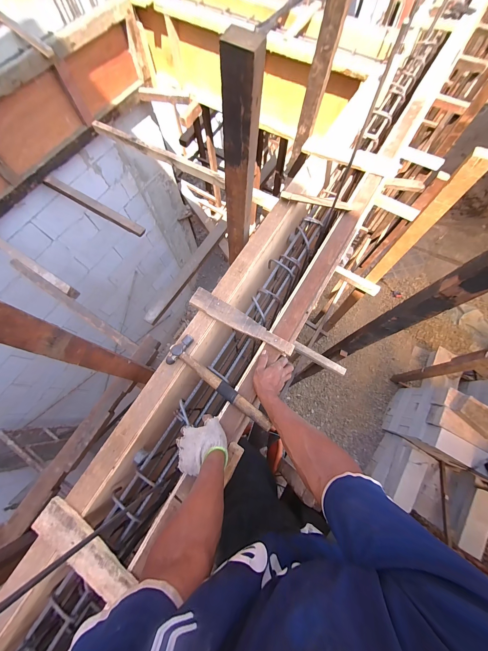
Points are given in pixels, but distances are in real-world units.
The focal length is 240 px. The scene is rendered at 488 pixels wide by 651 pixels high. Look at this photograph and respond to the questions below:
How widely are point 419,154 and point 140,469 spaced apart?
7.912ft

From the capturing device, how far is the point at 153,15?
1323mm

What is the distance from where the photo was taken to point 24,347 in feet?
1.242

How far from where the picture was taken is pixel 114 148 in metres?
1.691

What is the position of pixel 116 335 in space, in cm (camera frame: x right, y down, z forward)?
(-57.6, 4.7, 106.3)

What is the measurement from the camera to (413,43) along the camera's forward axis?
42.24 inches

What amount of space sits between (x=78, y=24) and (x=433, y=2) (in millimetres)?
1747

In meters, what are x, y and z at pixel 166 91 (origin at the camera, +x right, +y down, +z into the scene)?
(-0.529, -1.602, 1.611)

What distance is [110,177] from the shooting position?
1779 millimetres

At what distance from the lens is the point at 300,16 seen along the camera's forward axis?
46.81 inches

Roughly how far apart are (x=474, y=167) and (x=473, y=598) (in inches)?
41.70

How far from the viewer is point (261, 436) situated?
3.218 ft

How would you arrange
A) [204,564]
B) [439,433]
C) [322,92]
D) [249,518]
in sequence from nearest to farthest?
1. [204,564]
2. [249,518]
3. [322,92]
4. [439,433]

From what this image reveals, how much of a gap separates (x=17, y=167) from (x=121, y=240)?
88.4 centimetres

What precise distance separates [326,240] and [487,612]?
0.779 m

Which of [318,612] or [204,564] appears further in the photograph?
[204,564]

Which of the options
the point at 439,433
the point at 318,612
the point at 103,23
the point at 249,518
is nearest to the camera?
the point at 318,612

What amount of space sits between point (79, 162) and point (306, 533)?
2.188 metres

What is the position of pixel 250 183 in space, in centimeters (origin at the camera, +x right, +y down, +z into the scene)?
(1.9, -38.4, 63.8)

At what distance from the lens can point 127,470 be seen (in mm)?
650

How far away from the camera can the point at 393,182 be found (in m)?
1.550

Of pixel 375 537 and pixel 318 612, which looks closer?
pixel 318 612

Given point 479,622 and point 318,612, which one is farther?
point 318,612
